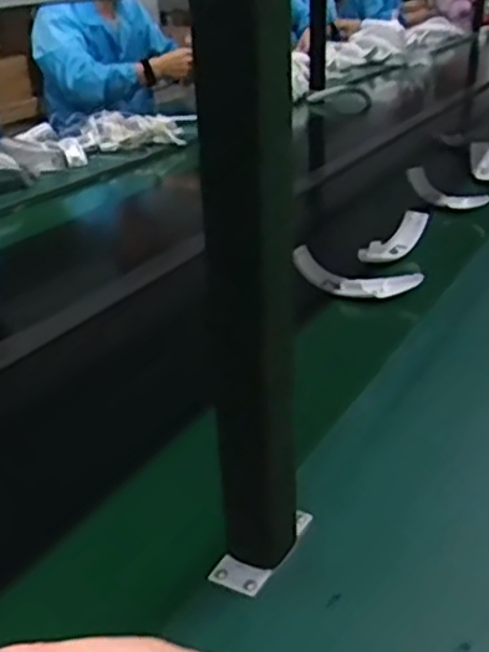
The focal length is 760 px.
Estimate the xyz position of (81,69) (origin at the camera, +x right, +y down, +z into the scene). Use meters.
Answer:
(-0.443, -0.699, 2.117)

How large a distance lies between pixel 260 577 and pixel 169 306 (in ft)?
0.716

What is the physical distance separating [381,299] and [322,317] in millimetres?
87

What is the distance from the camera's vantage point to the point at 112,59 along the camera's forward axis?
2266mm

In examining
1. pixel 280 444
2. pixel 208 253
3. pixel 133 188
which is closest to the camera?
pixel 208 253

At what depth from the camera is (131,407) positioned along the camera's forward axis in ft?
1.886

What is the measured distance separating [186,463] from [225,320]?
0.439 feet

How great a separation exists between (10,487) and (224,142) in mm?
338

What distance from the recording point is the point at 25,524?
1.971 ft

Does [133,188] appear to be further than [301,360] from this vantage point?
Yes

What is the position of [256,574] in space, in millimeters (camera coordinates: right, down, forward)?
(9, 189, 569)

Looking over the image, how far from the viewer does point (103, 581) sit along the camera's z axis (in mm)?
587

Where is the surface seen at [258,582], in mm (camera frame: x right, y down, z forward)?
(10, 193, 562)

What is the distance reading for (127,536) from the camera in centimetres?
58.7

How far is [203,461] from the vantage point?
564 millimetres

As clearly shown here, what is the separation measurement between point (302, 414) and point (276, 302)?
25.88 inches

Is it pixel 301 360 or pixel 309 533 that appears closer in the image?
pixel 309 533

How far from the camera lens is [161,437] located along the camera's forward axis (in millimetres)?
572

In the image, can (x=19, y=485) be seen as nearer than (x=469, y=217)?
Yes

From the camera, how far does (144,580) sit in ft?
1.914

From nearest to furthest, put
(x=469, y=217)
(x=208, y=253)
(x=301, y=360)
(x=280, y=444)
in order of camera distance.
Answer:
(x=208, y=253) < (x=280, y=444) < (x=301, y=360) < (x=469, y=217)

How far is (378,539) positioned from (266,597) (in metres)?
0.096

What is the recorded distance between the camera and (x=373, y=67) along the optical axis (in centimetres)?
273.0
